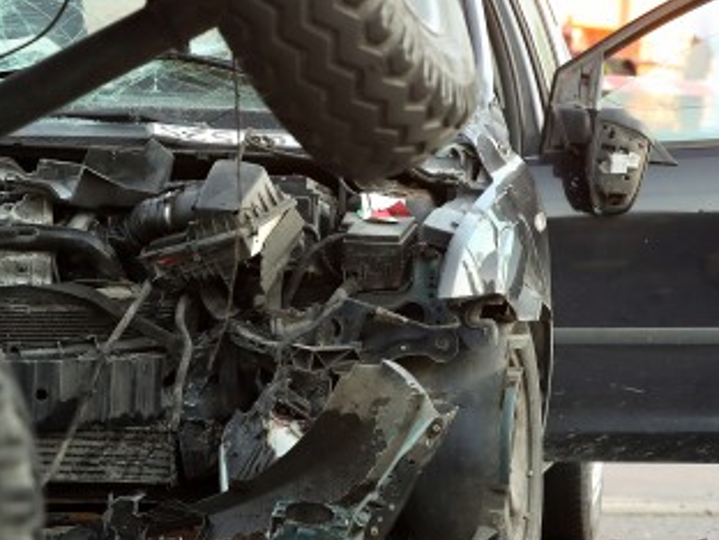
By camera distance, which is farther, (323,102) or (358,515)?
(358,515)

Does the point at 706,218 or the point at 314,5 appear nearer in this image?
the point at 314,5

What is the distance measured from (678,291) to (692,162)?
1.47ft

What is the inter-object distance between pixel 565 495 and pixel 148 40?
8311 millimetres

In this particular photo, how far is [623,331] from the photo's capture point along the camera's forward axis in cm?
1781

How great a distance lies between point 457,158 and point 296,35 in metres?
4.78

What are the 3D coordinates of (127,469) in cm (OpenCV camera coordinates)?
(-57, 49, 1541)

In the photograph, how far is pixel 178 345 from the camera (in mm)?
15536

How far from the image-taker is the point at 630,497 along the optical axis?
82.3 feet

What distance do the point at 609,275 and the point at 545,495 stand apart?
8.74 ft

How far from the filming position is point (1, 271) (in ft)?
51.6

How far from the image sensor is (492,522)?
15.8m

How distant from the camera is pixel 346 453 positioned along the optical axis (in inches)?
596

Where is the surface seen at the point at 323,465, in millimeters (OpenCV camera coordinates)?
(-86, 468, 15167)

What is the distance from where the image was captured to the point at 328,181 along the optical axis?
16.2 meters

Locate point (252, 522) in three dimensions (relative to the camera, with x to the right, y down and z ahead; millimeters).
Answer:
(-258, 608, 15197)

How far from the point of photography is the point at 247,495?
600 inches

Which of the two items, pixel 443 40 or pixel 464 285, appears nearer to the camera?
pixel 443 40

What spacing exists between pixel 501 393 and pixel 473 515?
1.03 ft

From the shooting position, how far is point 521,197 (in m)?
16.8

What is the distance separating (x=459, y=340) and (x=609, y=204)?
1.93 meters
